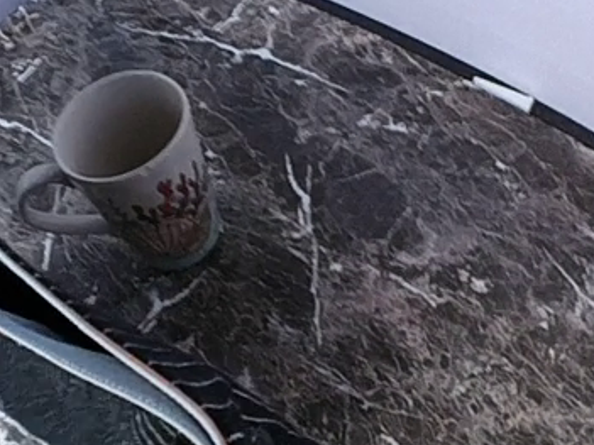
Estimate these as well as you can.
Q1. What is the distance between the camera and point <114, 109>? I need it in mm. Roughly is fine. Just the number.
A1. 378

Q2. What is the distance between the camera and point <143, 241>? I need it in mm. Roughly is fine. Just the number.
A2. 399

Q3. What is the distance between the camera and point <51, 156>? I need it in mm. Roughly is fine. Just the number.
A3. 524

